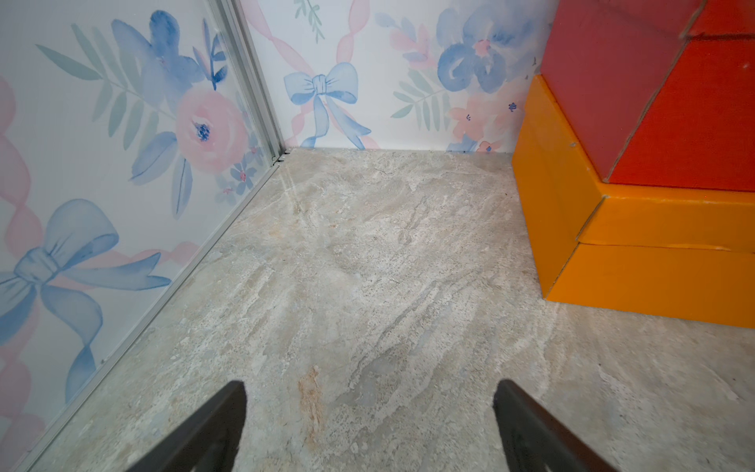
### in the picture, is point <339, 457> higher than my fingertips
No.

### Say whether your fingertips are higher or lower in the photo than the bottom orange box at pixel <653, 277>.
Lower.

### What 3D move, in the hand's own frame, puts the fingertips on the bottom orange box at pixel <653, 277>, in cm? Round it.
Right by 22 cm, then down by 3 cm, then forward by 11 cm.

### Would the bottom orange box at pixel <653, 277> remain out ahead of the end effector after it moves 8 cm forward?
Yes.

